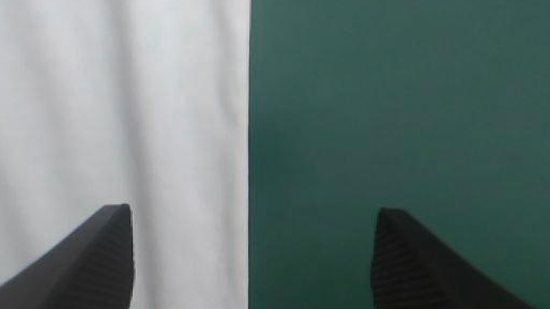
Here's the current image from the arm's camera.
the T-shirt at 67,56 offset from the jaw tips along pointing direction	125 millimetres
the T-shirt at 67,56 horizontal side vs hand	Left
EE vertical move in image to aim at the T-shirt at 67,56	Up
